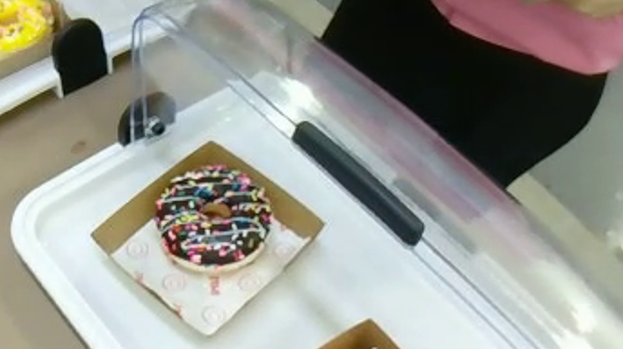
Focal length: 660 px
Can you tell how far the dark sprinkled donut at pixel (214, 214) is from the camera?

52.1 cm.

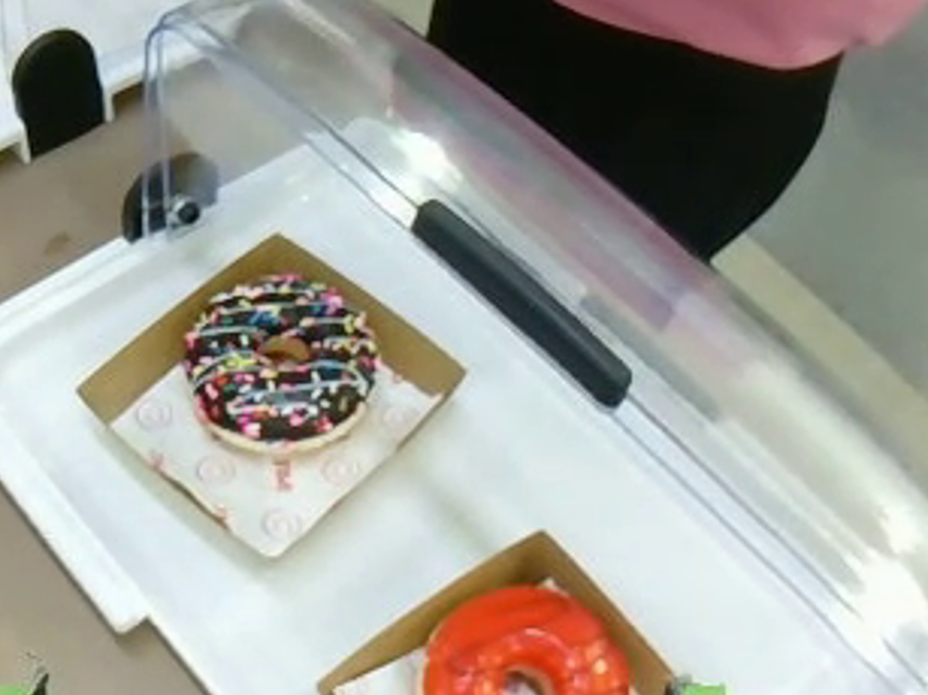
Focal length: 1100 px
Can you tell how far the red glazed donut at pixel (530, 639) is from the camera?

45.0 cm.

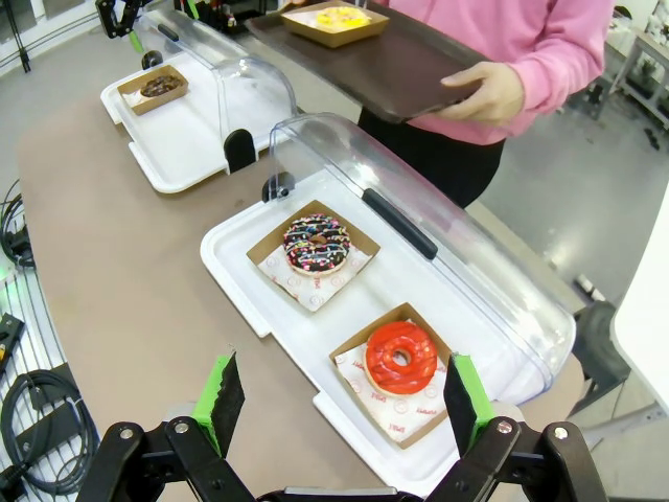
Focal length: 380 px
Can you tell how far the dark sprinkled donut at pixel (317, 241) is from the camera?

52.2 cm.

